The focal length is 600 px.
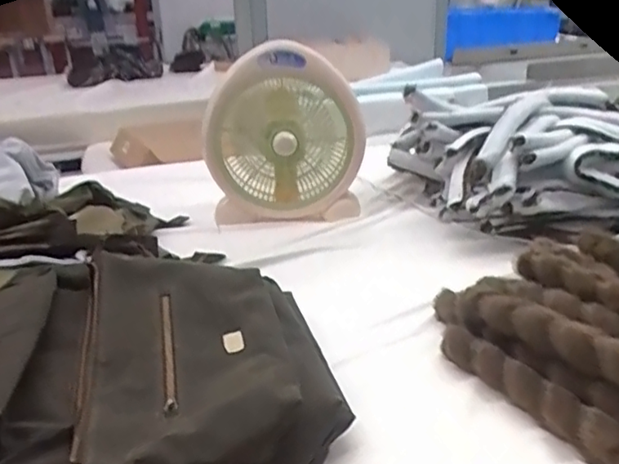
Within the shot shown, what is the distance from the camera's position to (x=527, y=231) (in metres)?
0.969

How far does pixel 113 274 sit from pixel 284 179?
49.2 centimetres

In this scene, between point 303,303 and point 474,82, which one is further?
point 474,82

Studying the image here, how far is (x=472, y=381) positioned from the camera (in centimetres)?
63.8

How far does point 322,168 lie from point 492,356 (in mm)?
565

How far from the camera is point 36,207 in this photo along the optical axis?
0.901m

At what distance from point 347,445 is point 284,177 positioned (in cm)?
62.1

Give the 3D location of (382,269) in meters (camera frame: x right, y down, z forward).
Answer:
(0.110, 0.056, 0.903)

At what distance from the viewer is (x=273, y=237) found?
3.296 feet

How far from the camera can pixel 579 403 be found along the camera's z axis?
0.544 metres

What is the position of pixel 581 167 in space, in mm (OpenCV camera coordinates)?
(427, -102, 947)

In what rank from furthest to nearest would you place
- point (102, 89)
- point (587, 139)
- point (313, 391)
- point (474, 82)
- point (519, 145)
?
point (102, 89) → point (474, 82) → point (587, 139) → point (519, 145) → point (313, 391)

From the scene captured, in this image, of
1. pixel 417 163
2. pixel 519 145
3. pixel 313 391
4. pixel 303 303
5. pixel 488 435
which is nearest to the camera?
pixel 313 391

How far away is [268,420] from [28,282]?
1.156ft

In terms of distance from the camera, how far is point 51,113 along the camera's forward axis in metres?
2.437

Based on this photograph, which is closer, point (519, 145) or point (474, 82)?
point (519, 145)

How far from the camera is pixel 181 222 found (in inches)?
42.53

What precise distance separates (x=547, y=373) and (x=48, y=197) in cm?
78.3

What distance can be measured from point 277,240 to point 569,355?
53.3cm

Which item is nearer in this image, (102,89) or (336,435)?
(336,435)

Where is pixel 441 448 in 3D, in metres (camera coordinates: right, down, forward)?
(0.121, 0.200, 0.555)

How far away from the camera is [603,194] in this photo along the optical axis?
97.2cm

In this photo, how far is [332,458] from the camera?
552mm
